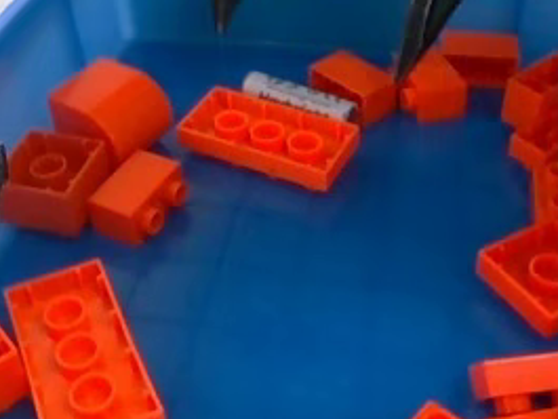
[request] what depth is the spot at pixel (15, 232) at
Report lengths in cm. Leave out the unit.
[reply] 28.4
[request] Please tell me whether the spot at pixel (55, 5) or the spot at pixel (41, 413) is farther from the camera.
[reply] spot at pixel (55, 5)
[request] Would you say the spot at pixel (137, 352) sits under 30cm away from the camera?
[reply] Yep.
[request] Calculate the distance from the spot at pixel (51, 158) to the spot at pixel (135, 184). Report lengths in cm. Leave out the unit.
[reply] 3.2
[request] Compute the depth of the spot at pixel (41, 68) in camera coordinates. Report lengths in cm. Leave out the unit.
[reply] 30.8
[request] depth from camera for the spot at pixel (135, 184)
Report lengths in cm. Leave out the unit.
[reply] 28.1
